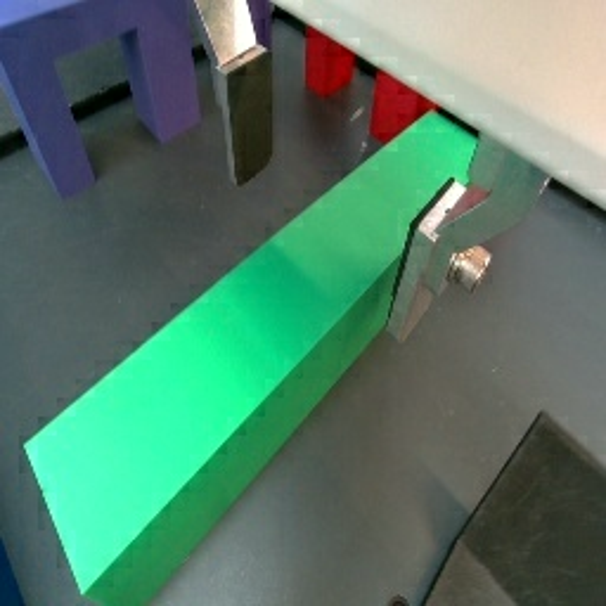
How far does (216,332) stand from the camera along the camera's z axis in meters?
0.120

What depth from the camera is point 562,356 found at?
6.45 inches

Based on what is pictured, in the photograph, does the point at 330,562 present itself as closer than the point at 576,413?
Yes

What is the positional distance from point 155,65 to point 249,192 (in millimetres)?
75

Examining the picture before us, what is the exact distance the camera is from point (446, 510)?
131 millimetres

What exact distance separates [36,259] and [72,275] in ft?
0.072

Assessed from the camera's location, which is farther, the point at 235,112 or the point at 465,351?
the point at 465,351

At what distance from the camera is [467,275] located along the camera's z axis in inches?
4.40

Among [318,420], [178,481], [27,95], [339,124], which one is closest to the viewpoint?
[178,481]

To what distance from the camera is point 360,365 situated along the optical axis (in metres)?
0.158

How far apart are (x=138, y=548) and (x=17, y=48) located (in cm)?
16.7

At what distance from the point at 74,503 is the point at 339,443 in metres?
0.087

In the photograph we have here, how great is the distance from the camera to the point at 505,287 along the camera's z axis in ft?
0.599

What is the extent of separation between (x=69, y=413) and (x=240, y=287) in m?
0.058

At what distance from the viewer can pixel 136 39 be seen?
7.69 inches

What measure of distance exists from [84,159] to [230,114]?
116 mm

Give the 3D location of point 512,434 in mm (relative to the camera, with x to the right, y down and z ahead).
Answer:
(86, 38, 145)

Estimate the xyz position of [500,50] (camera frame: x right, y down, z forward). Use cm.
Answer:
(3.1, -2.9, 5.6)

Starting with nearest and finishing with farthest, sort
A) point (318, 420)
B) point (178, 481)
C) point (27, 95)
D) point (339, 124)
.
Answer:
point (178, 481), point (318, 420), point (27, 95), point (339, 124)

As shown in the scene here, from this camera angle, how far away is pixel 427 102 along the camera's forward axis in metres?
0.213

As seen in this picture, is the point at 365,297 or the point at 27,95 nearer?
the point at 365,297

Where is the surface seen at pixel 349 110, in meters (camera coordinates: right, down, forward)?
(0.037, -0.102, 0.257)

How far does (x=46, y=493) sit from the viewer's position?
94 mm
